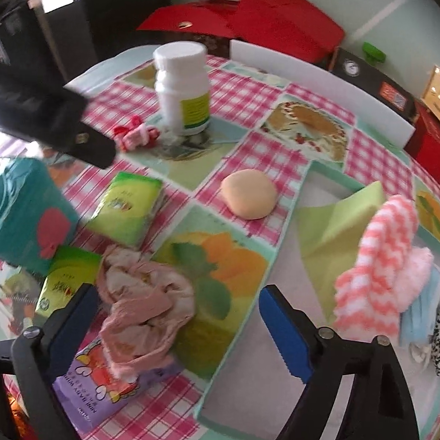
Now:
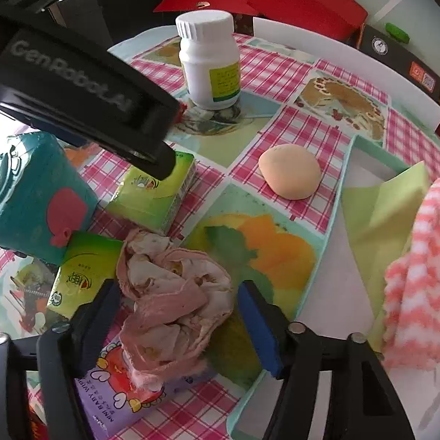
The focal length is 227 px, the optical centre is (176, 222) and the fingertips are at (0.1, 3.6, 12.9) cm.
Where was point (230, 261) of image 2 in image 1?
[192, 272]
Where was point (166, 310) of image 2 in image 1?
[138, 312]
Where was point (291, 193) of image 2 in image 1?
[249, 213]
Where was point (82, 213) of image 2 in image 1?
[66, 229]
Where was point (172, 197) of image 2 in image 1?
[143, 217]
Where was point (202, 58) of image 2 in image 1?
[175, 90]
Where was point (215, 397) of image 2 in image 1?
[184, 390]
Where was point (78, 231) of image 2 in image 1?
[62, 245]
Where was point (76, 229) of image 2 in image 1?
[60, 244]
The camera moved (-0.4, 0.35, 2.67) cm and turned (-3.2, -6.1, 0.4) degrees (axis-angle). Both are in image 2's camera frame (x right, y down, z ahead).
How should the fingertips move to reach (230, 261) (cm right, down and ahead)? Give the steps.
In image 1: (192, 272)
Lens distortion: small
Without the rotation = (192, 272) rotated by (3.2, 6.1, -0.4) degrees = (217, 259)
Shift in x = 217 - 230 = -13 px
Pixels from centre = 217 - 176 = 41 px
Depth = (focal length × move right - pixels from centre × move ahead) / shift = (227 × (-0.4) - 41 × 2.67) / (-13) = (-90.8 - 109.47) / (-13) = -200.27 / (-13) = 15.4 cm
Right of the camera = (x - centre x) × depth / focal length = (230 - 176) × 15.4 / 227 = 3.7 cm
Down from the camera = (y - centre y) × depth / focal length = (261 - 222) × 15.4 / 227 = 2.6 cm
From the fingertips = (right, down, depth) - fingertips = (3.7, 2.6, 15.4) - (0.1, 3.6, 12.9) = (3.6, -1.0, 2.5) cm
Would the fingertips close on that exact spot? no
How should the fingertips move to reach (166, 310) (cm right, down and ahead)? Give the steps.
In image 1: (138, 312)
Lens distortion: too large to triangulate
Depth by eye ≈ 11.1 cm
Right of the camera ≈ -0.5 cm
Down from the camera ≈ 4.5 cm
From the fingertips = (right, down, depth) - fingertips = (-0.5, 4.5, 11.1) - (0.1, 3.6, 12.9) = (-0.6, 0.9, -1.8) cm
Would the fingertips close on that exact spot? yes
